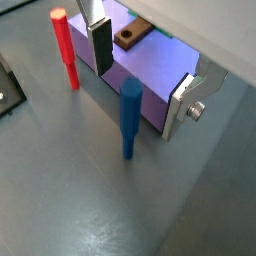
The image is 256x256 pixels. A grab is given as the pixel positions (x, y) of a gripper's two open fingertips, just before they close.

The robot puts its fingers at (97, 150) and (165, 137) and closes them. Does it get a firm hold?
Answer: No

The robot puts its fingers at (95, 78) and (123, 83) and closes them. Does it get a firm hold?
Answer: No

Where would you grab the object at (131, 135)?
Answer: [[109, 113], [149, 115]]

